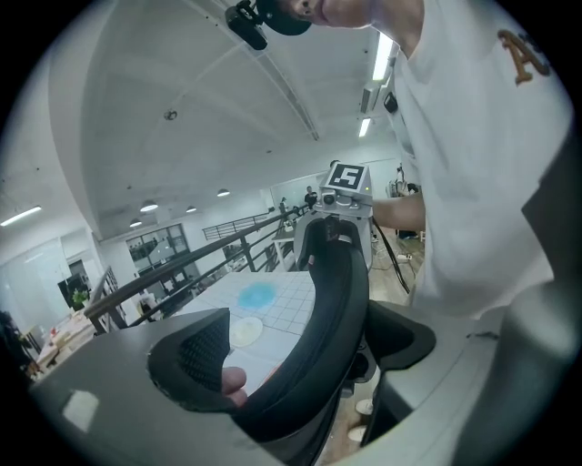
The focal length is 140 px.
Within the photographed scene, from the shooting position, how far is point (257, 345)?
0.440m

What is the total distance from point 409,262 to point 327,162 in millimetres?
4605

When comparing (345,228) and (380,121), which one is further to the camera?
(380,121)

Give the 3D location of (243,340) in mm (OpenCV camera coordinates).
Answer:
(-210, 445, 468)

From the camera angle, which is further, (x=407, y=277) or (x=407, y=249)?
(x=407, y=249)

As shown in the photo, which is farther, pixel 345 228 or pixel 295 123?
pixel 295 123

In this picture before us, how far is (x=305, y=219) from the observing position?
10.06 inches

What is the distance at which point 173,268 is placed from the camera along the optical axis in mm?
936

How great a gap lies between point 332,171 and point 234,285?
1018 mm

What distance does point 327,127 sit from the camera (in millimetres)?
4017

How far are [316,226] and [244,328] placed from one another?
59.2 centimetres

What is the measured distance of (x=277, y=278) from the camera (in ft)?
2.979

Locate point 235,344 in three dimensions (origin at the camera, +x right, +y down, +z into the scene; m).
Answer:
(-0.240, 0.459, 0.454)

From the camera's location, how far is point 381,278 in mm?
1744

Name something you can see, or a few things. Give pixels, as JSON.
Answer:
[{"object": "backrest", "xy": [332, 319]}]

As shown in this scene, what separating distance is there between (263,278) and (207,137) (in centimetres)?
416.5

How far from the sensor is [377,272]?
74.42 inches

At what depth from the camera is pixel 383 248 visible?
2.525 meters
